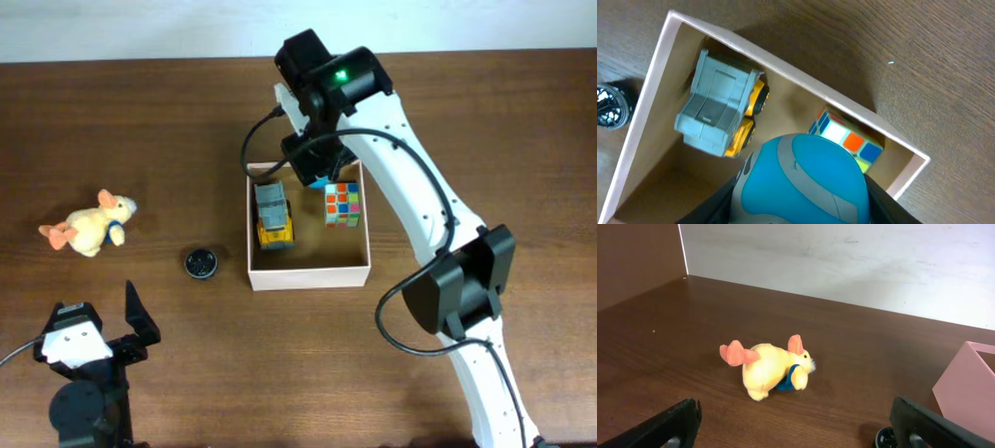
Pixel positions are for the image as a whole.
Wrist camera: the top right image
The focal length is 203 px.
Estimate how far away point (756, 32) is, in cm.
21.4
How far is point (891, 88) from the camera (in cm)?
22.3
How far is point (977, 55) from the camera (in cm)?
21.2
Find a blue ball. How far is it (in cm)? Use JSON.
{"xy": [802, 177], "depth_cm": 7.3}
